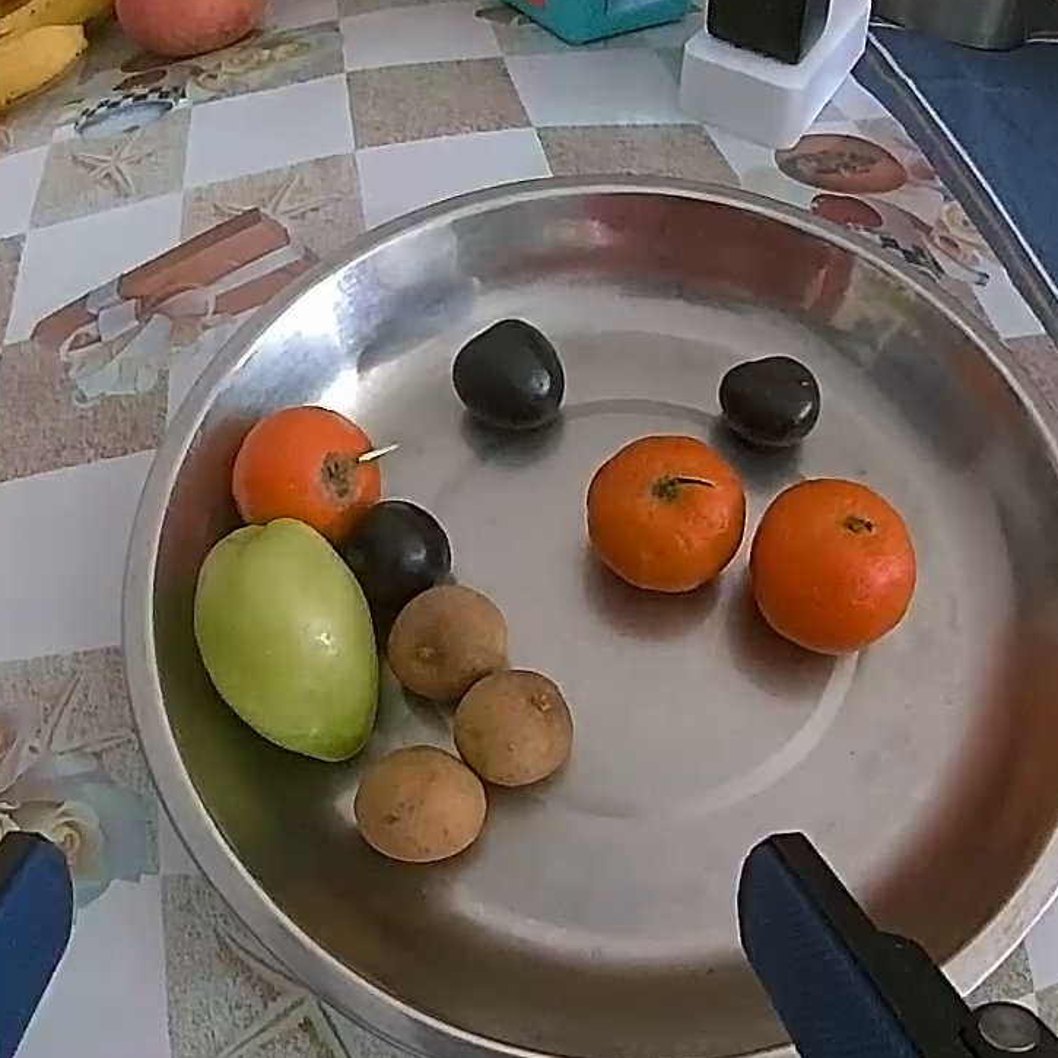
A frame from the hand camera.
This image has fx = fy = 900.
Q: As the camera sees it, on which side, right or left, is the small brown round fruit at [415, 803] free to be touched without a sideways swipe also catching the white block at [763, 98]?
(A) right
(B) left
A: B
Q: In a Ken Burns effect going from the small brown round fruit at [415, 803] to the white block at [763, 98], does the view drift right or left?
(A) left
(B) right
A: B
Q: If the photo were a map with north at the top, would the small brown round fruit at [415, 803] be north of the white block at [763, 98]?
(A) yes
(B) no
A: B
